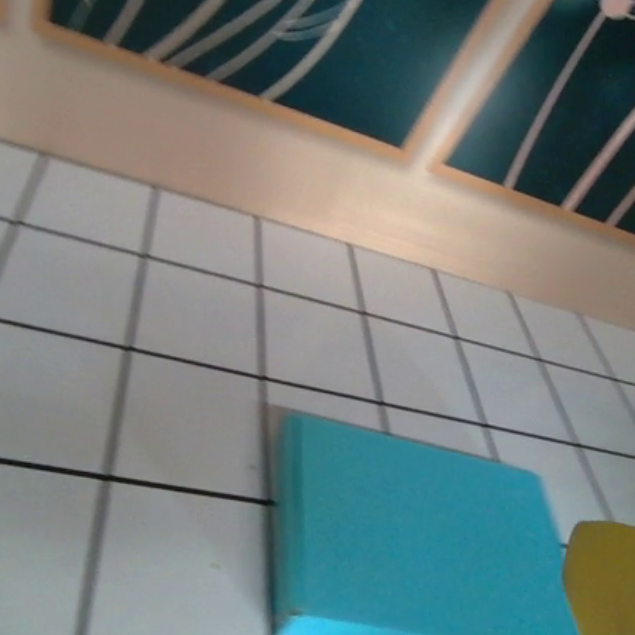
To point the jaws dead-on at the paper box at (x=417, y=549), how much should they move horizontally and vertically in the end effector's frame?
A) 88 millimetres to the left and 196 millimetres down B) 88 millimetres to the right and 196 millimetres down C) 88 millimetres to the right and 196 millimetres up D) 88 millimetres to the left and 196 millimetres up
B)
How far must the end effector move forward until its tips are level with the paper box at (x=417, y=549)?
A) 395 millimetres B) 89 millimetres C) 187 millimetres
C)
